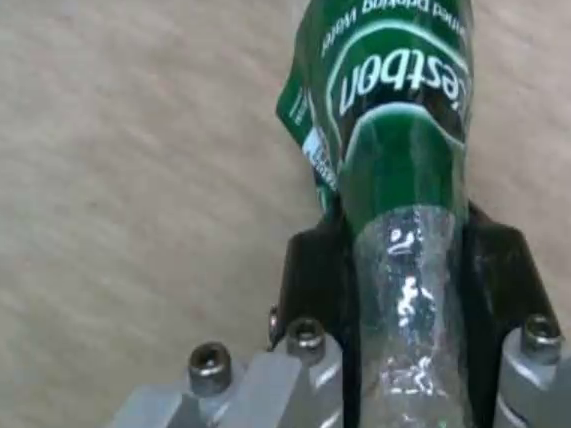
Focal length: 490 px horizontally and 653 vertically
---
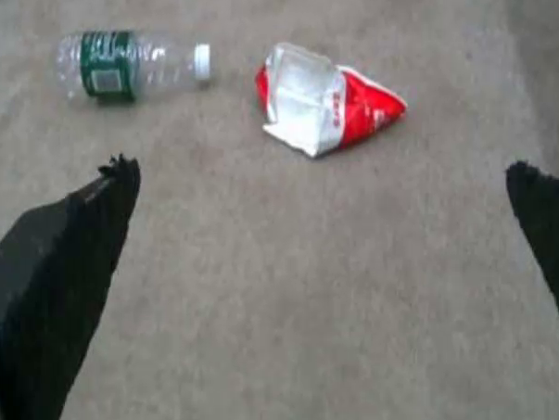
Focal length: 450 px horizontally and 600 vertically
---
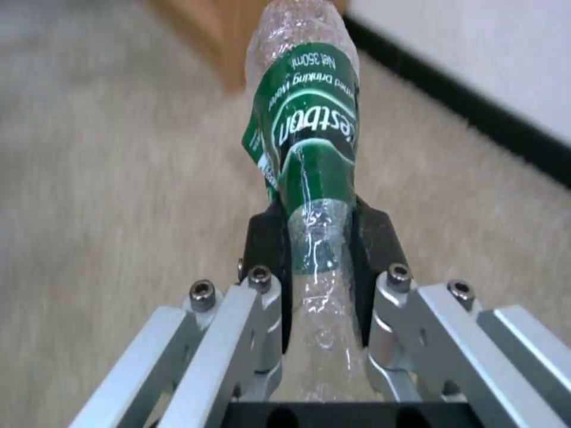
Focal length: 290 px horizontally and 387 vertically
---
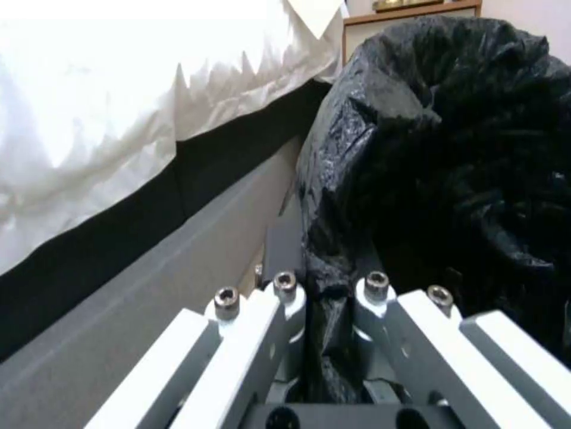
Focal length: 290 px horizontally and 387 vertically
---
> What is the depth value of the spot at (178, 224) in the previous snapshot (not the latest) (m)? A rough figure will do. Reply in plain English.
Roughly 0.32 m.
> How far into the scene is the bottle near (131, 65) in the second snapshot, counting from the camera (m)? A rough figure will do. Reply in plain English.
Depth: 0.51 m.
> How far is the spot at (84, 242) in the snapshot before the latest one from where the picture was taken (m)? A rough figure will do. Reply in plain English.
The camera is 0.30 m from the spot at (84, 242) in the snapshot before the latest one.
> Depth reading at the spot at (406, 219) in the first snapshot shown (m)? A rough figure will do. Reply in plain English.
That's 0.10 m.
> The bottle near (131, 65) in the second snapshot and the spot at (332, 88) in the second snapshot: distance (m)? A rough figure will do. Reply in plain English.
Approximately 0.23 m.
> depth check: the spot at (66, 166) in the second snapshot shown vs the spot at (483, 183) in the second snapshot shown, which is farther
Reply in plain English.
Probably the spot at (66, 166) in the second snapshot shown.
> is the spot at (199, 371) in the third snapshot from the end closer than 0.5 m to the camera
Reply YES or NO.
YES.
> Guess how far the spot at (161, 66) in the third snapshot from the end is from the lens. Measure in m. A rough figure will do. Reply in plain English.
That's 0.53 m.
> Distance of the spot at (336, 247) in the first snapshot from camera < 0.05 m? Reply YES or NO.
NO.
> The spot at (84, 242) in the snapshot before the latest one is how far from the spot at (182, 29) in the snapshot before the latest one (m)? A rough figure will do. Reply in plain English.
approx 0.37 m
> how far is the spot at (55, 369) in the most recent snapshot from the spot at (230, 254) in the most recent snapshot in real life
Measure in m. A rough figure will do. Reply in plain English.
0.35 m
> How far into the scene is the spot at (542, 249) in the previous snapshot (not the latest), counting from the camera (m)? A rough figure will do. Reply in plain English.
Estimated at 0.37 m.
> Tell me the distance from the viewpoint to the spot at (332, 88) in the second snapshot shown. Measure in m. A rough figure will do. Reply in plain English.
Estimated at 0.45 m.
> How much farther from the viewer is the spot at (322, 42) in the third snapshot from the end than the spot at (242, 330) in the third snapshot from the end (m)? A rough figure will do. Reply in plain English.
0.24 m, approximately.
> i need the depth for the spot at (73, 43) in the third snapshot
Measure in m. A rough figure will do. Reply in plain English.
Maybe 0.48 m.
